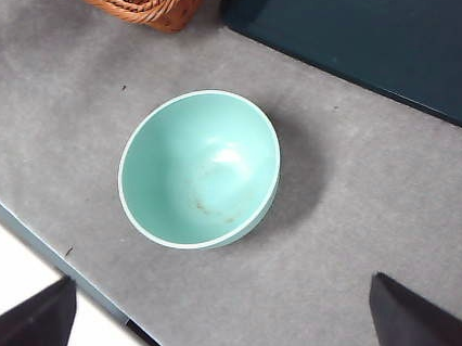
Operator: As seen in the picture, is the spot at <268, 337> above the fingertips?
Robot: no
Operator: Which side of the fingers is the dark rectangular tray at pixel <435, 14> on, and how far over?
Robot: 167 millimeters to the right
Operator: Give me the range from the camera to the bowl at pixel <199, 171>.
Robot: roughly 399 millimeters
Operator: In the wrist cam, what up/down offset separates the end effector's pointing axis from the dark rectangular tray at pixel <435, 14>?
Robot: 49 millimeters up
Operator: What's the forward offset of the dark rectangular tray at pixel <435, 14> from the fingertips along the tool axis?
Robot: roughly 304 millimeters
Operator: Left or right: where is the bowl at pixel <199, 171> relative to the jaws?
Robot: left
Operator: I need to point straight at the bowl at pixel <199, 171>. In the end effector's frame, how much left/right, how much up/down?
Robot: 20 millimeters to the left, 71 millimeters down
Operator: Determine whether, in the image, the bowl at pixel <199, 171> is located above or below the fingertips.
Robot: above
